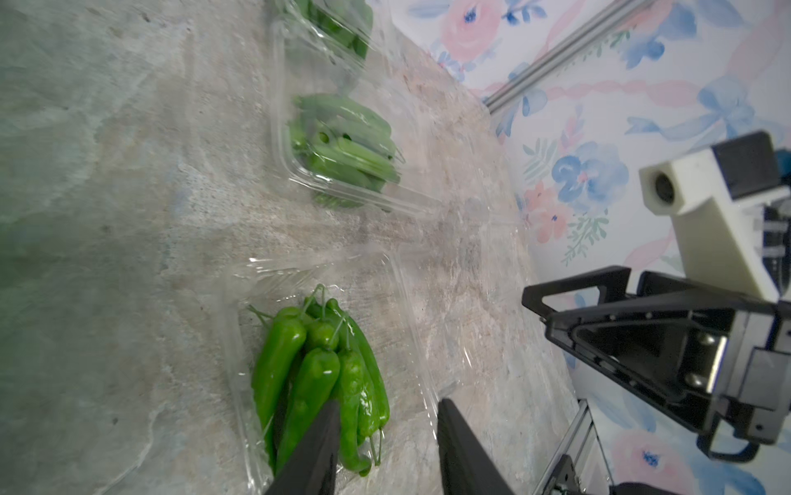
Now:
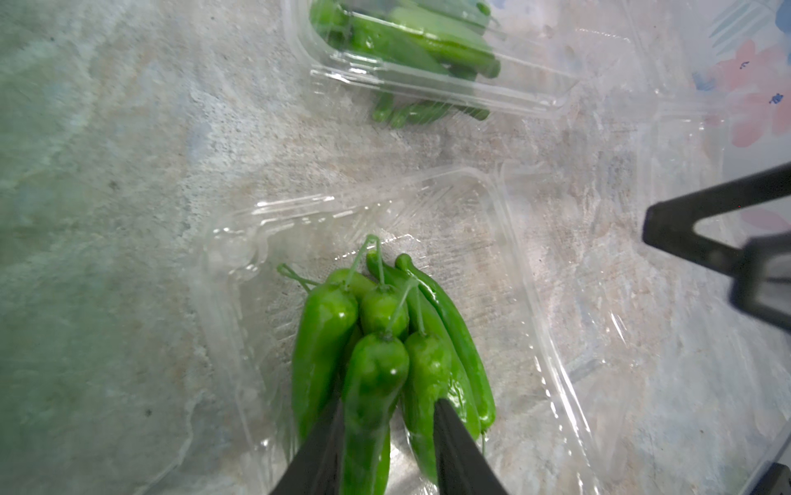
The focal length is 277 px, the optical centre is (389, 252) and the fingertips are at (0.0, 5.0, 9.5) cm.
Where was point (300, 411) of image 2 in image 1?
[258, 408]
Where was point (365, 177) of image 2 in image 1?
[306, 241]
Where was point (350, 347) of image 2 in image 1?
[299, 359]
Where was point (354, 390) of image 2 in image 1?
[305, 386]
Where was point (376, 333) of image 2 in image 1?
[320, 347]
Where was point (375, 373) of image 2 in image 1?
[321, 371]
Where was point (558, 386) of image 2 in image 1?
[432, 401]
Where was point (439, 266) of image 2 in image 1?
[355, 309]
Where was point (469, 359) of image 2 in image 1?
[374, 375]
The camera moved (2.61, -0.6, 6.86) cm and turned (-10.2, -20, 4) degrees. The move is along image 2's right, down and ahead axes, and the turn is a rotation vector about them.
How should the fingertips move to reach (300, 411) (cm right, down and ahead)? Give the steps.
In image 1: (258, 408)
Lens distortion: small
Without the rotation = (258, 408) rotated by (10.2, 20, -4) degrees = (376, 343)
Shift in x = 376 − 300 = 76 px
Pixels from centre = 376 − 389 = -13 px
Depth = (focal length × move right − pixels from centre × move ahead) ÷ shift = (277 × 2.61 − (-13) × 6.86) ÷ 76 = (722.97 − (-89.18)) ÷ 76 = 812.15 ÷ 76 = 10.7 cm
Right of the camera ≈ -3.4 cm
Down from the camera ≈ 5.8 cm
From the fingertips = (right, down, depth) − fingertips = (-3.4, 5.8, 10.7) − (0.0, 5.0, 9.5) = (-3.4, 0.8, 1.2) cm
If I closed now, would that point be between the fingertips? maybe
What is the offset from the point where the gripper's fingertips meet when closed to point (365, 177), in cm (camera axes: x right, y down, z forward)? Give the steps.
In image 1: (306, 241)
Lens distortion: small
Without the rotation = (306, 241) rotated by (10.2, 20, -4) degrees = (402, 194)
Shift in x = 402 − 365 = 37 px
Pixels from centre = 402 − 389 = 13 px
Depth = (focal length × move right − pixels from centre × move ahead) ÷ shift = (277 × 2.61 − 13 × 6.86) ÷ 37 = (722.97 − 89.18) ÷ 37 = 633.79 ÷ 37 = 17.1 cm
Right of the camera ≈ -1.5 cm
Down from the camera ≈ -4.3 cm
From the fingertips = (right, down, depth) − fingertips = (-1.5, -4.3, 17.1) − (0.0, 5.0, 9.5) = (-1.5, -9.3, 7.6) cm
If I closed now, would that point be between the fingertips? no
